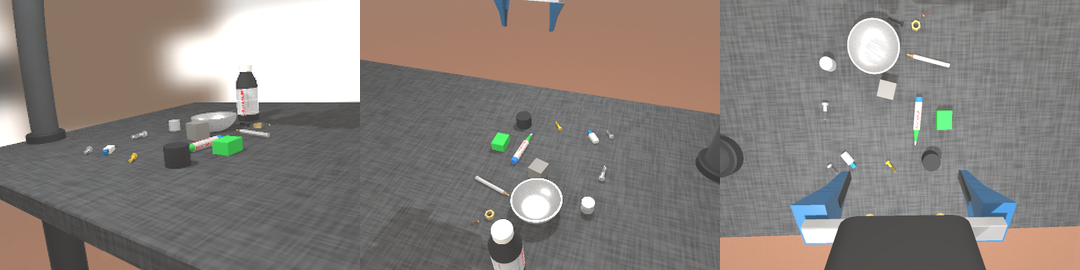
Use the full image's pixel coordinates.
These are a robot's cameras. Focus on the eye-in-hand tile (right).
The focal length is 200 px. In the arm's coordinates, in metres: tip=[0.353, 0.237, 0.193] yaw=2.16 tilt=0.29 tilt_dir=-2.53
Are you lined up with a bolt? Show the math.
Bolt: pixel (890, 166)
Spot straight below the gripper: (905, 123)
Gap right in the image ≈ -0.033 m
Gap up in the image ≈ -0.093 m
Image right, in the arm's axes = (cos(yaw), sin(yaw)) = (cos(2.16), sin(2.16)) = (-0.556, 0.831)
Image up, in the arm's axes = (-sin(yaw), cos(yaw)) = (-0.831, -0.556)
Move = gap right × image right + gap up × image up = -0.033 × (-0.556, 0.831) + (-0.093) × (-0.831, -0.556) = (0.096, 0.024) m
Target = tip + move = (0.353, 0.237) + (0.096, 0.024) = (0.449, 0.261) m
Distance to move = √(0.096² + 0.024²) = 0.099 m
Lined up (within 0.02 m)? 0.099 ≥ 0.02, so no
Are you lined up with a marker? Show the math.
Marker: pixel (917, 117)
Spot straight below the gripper: (905, 123)
Gap right in the image ≈ 0.024 m
Gap up in the image ≈ 0.016 m
Image right, in the arm's axes = (cos(yaw), sin(yaw)) = (cos(2.16), sin(2.16)) = (-0.556, 0.831)
Image up, in the arm's axes = (-sin(yaw), cos(yaw)) = (-0.831, -0.556)
Move = gap right × image right + gap up × image up = 0.024 × (-0.556, 0.831) + 0.016 × (-0.831, -0.556) = (-0.027, 0.011) m
Target = tip + move = (0.353, 0.237) + (-0.027, 0.011) = (0.326, 0.248) m
Distance to move = √((-0.027)² + 0.011²) = 0.029 m
Lined up (within 0.02 m)? 0.029 ≥ 0.02, so no
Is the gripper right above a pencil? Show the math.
Pencil: pixel (930, 60)
Spot straight below the gripper: (905, 123)
Gap right in the image ≈ 0.048 m
Gap up in the image ≈ 0.126 m
Image right, in the arm's axes = (cos(yaw), sin(yaw)) = (cos(2.16), sin(2.16)) = (-0.556, 0.831)
Image up, in the arm's axes = (-sin(yaw), cos(yaw)) = (-0.831, -0.556)
Move = gap right × image right + gap up × image up = 0.048 × (-0.556, 0.831) + 0.126 × (-0.831, -0.556) = (-0.131, -0.030) m
Target = tip + move = (0.353, 0.237) + (-0.131, -0.030) = (0.222, 0.207) m
Distance to move = √((-0.131)² + (-0.030)²) = 0.134 m
Lined up (within 0.02 m)? 0.134 ≥ 0.02, so no
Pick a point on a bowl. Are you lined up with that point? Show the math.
Bowl: pixel (873, 45)
Spot straight below the gripper: (905, 123)
Gap right in the image ≈ -0.063 m
Gap up in the image ≈ 0.155 m
Image right, in the arm's axes = (cos(yaw), sin(yaw)) = (cos(2.16), sin(2.16)) = (-0.556, 0.831)
Image up, in the arm's axes = (-sin(yaw), cos(yaw)) = (-0.831, -0.556)
Move = gap right × image right + gap up × image up = -0.063 × (-0.556, 0.831) + 0.155 × (-0.831, -0.556) = (-0.094, -0.139) m
Target = tip + move = (0.353, 0.237) + (-0.094, -0.139) = (0.259, 0.098) m
Distance to move = √((-0.094)² + (-0.139)²) = 0.168 m
Lined up (within 0.02 m)? 0.168 ≥ 0.02, so no
